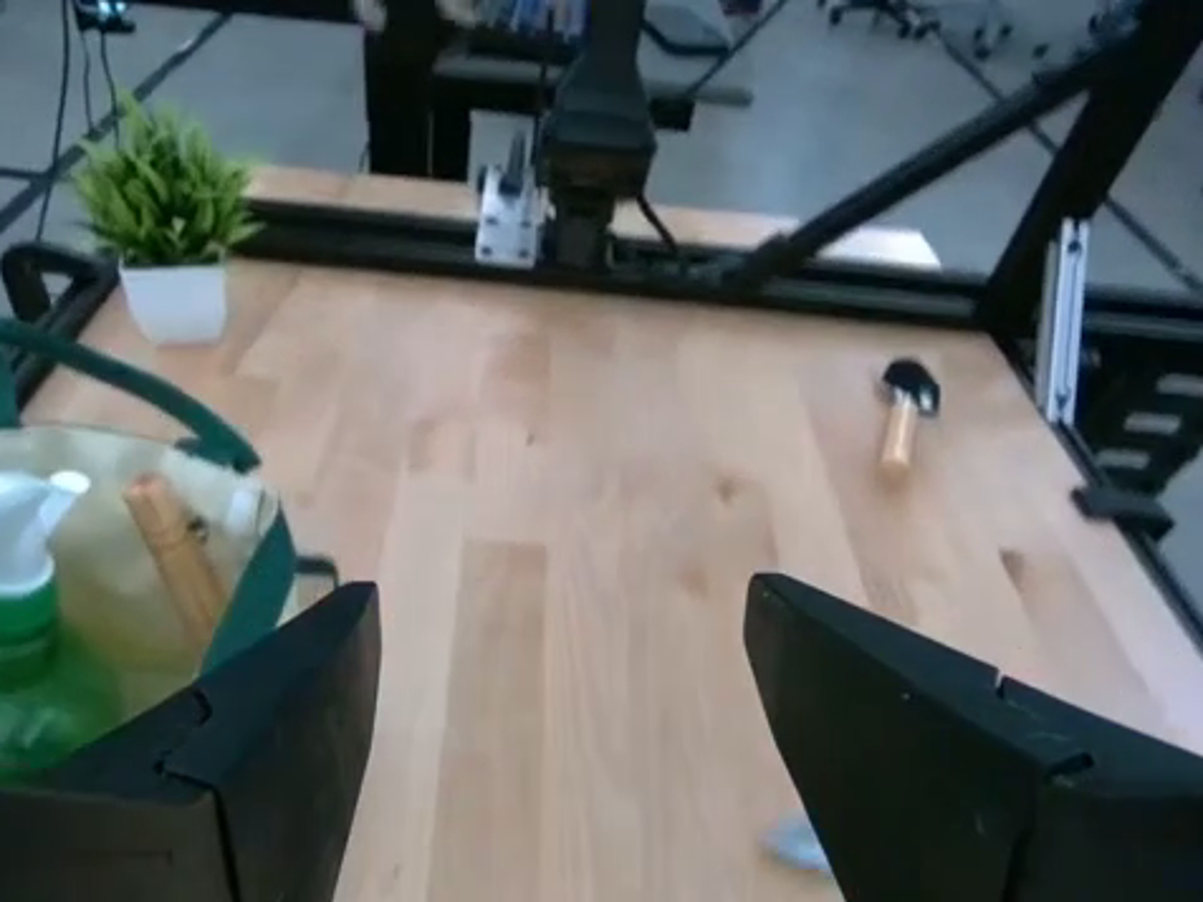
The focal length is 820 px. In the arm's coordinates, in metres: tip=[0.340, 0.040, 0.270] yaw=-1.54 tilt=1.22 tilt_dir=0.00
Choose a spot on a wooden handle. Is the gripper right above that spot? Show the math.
Wooden handle: pixel (173, 562)
Where the gripper would land: below the picture
Error right in the picture ≈ -0.116 m
Error up in the picture ≈ 0.139 m
Picture right, in the arm's axes = (cos(yaw), sin(yaw)) = (cos(-1.54), sin(-1.54)) = (0.031, -1.000)
Picture up, in the arm's axes = (-sin(yaw), cos(yaw)) = (1.000, 0.031)
Move = error right × picture right + error up × picture up = -0.116 × (0.031, -1.000) + 0.139 × (1.000, 0.031) = (0.135, 0.120) m
Goal = tip + move = (0.340, 0.040) + (0.135, 0.120) = (0.475, 0.160) m
Length of the move = √(0.135² + 0.120²) = 0.181 m
Lined up (within 0.02 m)? 0.181 ≥ 0.02, so no
